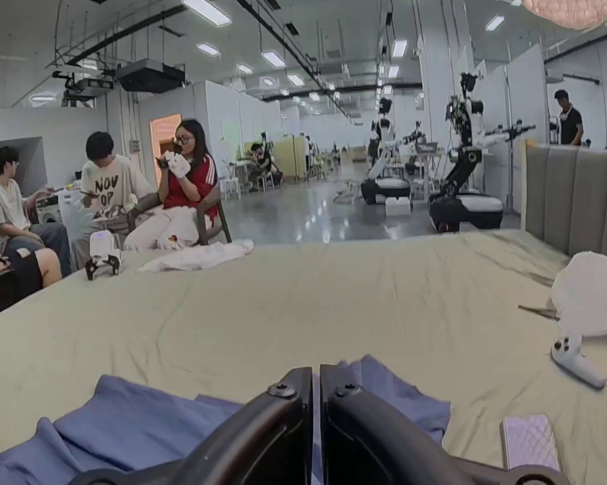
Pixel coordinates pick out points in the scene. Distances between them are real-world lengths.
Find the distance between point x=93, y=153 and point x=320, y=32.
About 24.1 ft.

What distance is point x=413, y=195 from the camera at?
About 13.7 ft.

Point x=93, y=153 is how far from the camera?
About 5.9 ft.

